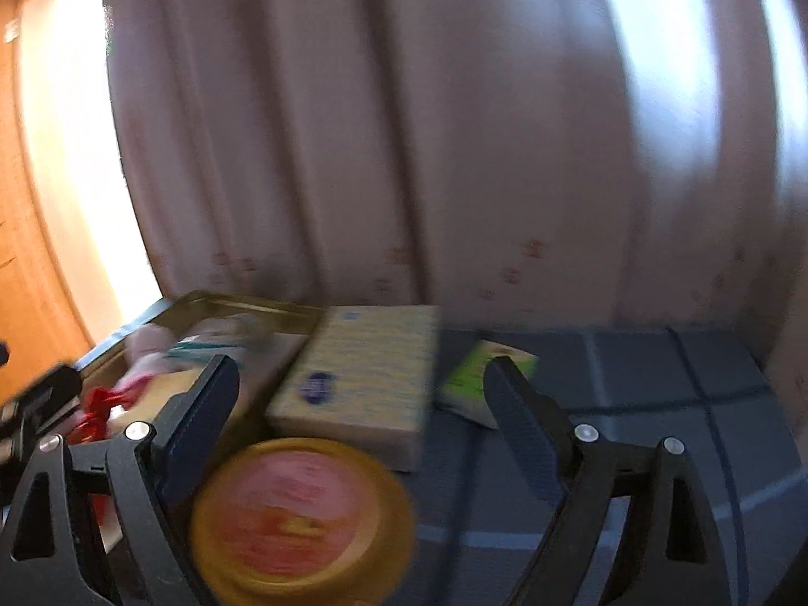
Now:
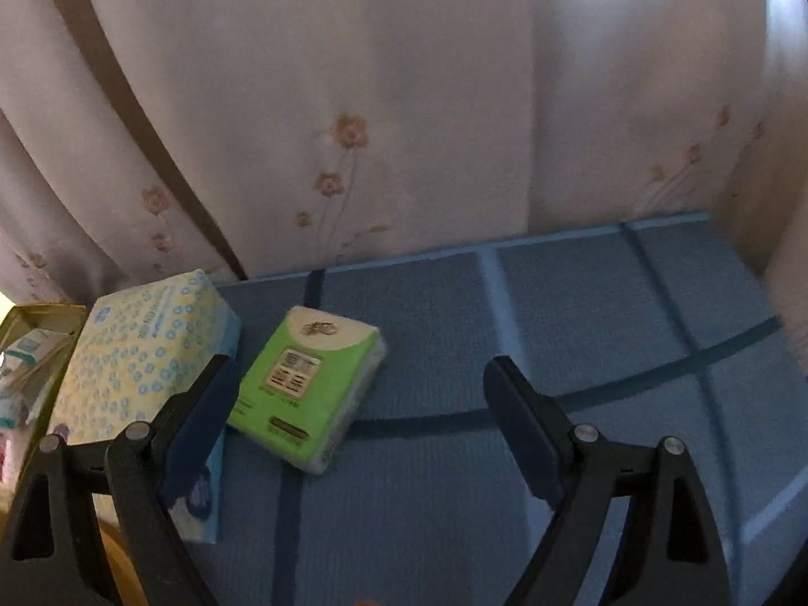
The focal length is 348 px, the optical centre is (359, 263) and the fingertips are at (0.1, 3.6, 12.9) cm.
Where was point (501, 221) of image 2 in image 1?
[599, 316]
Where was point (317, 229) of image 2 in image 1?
[493, 303]
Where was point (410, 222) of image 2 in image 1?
[546, 309]
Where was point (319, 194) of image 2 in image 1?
[503, 282]
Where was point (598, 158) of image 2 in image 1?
[658, 283]
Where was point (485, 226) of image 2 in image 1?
[587, 318]
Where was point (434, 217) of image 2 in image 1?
[562, 308]
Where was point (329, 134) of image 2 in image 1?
[523, 248]
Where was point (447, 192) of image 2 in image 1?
[573, 293]
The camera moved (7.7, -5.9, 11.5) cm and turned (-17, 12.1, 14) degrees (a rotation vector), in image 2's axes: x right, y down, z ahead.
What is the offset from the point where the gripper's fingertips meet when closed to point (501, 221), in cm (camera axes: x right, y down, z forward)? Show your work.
Match in image 1: (599, 316)
Lens distortion: too large to triangulate
Depth by eye ≈ 18.0 cm
Right of the camera ≈ 7.8 cm
Down from the camera ≈ -2.3 cm
From the fingertips = (right, down, depth) - fingertips = (7.8, -2.3, 18.0) - (0.1, 3.6, 12.9) = (7.7, -5.9, 5.1) cm
Would closing now pinch that exact spot? no
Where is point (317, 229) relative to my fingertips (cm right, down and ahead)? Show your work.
Match in image 1: (493, 303)
Lens distortion: too large to triangulate
Depth by eye ≈ 19.5 cm
Right of the camera = (x - centre x) · depth / focal length = (317 - 359) · 19.5 / 348 = -2.4 cm
Down from the camera = (y - centre y) · depth / focal length = (229 - 263) · 19.5 / 348 = -1.9 cm
From the fingertips = (right, down, depth) - fingertips = (-2.4, -1.9, 19.5) - (0.1, 3.6, 12.9) = (-2.5, -5.5, 6.6) cm
Would closing now pinch that exact spot? no
